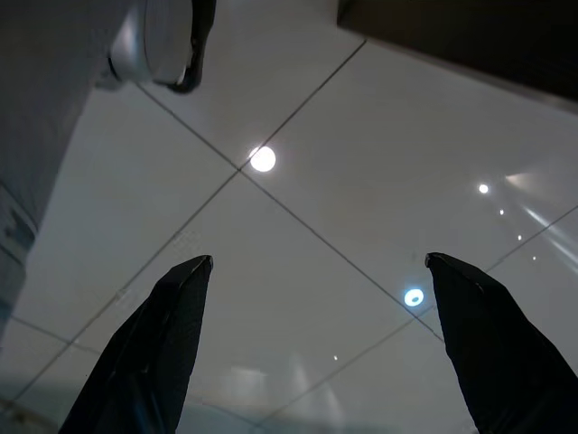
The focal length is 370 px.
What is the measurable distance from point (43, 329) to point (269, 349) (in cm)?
53.8

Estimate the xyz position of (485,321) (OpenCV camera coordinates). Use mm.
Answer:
(44, 24, 82)

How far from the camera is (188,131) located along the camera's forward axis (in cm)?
68.5

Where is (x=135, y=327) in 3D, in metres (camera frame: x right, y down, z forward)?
(-0.033, 0.025, 0.078)

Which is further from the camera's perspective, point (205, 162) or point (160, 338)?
point (205, 162)

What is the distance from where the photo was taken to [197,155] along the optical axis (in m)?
0.71

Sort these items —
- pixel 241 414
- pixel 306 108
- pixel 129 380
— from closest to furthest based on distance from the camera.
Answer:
pixel 129 380
pixel 306 108
pixel 241 414

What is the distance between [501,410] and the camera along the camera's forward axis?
7.5cm

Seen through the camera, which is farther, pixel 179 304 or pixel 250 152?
pixel 250 152

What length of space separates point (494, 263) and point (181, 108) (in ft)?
2.53

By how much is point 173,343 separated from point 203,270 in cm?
2.9

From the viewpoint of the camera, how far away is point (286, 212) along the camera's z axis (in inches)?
29.75

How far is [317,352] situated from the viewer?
0.91 meters

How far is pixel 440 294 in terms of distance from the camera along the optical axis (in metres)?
0.11

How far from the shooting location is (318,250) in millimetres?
804

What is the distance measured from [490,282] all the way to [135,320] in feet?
0.27

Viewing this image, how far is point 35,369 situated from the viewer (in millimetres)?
927

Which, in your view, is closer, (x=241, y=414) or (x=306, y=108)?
(x=306, y=108)

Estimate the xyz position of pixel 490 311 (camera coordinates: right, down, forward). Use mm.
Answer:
(45, 22, 81)

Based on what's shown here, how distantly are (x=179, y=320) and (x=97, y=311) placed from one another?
906 millimetres

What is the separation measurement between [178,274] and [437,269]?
7.5cm

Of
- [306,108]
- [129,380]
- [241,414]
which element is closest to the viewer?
[129,380]

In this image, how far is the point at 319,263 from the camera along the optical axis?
0.82m
